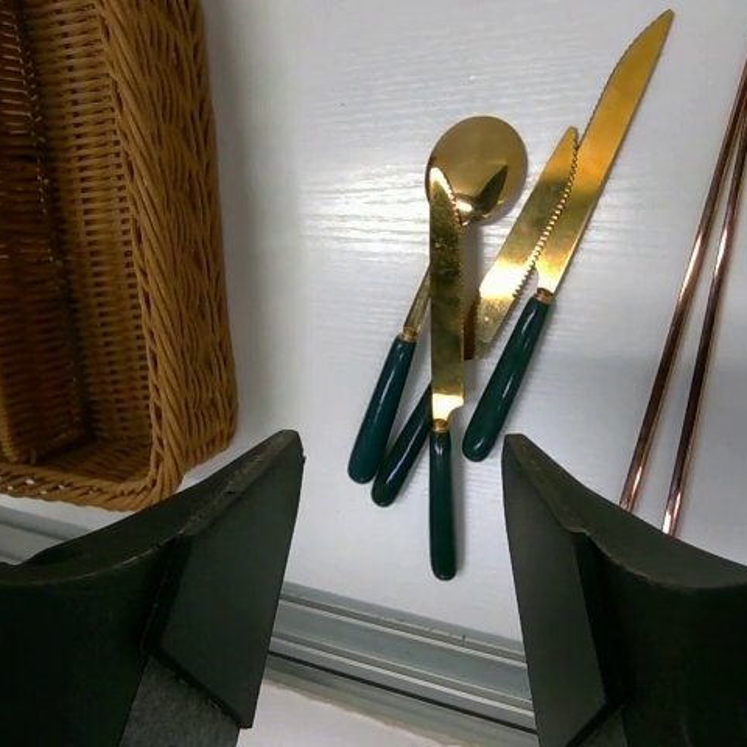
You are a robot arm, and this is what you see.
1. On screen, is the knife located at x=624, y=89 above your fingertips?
yes
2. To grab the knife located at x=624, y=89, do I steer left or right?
right
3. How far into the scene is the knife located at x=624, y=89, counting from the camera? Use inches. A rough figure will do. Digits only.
9
